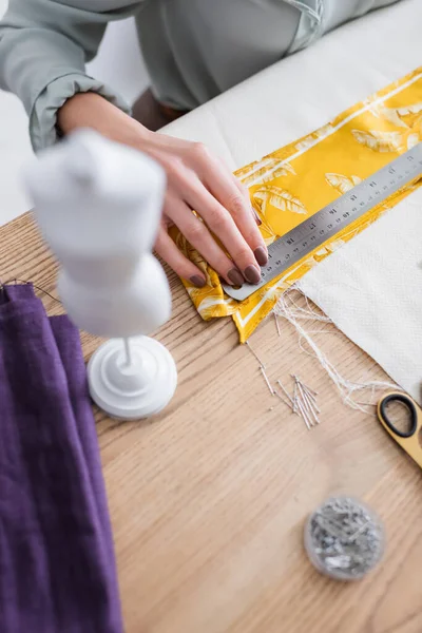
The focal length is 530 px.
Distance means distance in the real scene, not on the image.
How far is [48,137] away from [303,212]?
31 cm

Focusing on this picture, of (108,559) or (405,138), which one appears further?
(405,138)

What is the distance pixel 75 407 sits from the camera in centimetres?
46

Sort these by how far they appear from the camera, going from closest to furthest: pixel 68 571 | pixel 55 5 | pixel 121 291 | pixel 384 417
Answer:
pixel 121 291 → pixel 68 571 → pixel 384 417 → pixel 55 5

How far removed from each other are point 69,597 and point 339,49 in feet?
2.50

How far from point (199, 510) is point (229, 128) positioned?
459mm

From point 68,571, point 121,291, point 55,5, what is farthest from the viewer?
point 55,5

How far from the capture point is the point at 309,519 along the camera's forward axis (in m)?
0.43

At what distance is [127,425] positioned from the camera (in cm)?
47

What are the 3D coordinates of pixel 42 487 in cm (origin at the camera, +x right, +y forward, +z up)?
(-13, 42, -13)

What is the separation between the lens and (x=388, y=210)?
2.03 feet

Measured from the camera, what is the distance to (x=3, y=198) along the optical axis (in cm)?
132

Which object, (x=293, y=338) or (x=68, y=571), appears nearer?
(x=68, y=571)

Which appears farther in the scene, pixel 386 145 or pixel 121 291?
pixel 386 145

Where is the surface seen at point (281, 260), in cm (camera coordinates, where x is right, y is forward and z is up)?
(7, 57, 6)

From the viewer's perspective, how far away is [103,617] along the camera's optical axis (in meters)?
0.37

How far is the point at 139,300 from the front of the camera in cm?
34

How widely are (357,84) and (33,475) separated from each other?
640 millimetres

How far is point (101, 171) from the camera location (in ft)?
0.83

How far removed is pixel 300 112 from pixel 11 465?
54cm

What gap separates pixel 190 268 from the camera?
538mm

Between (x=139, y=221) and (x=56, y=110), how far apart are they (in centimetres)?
41

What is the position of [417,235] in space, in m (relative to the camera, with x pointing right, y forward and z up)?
(0.23, 0.60, 0.09)
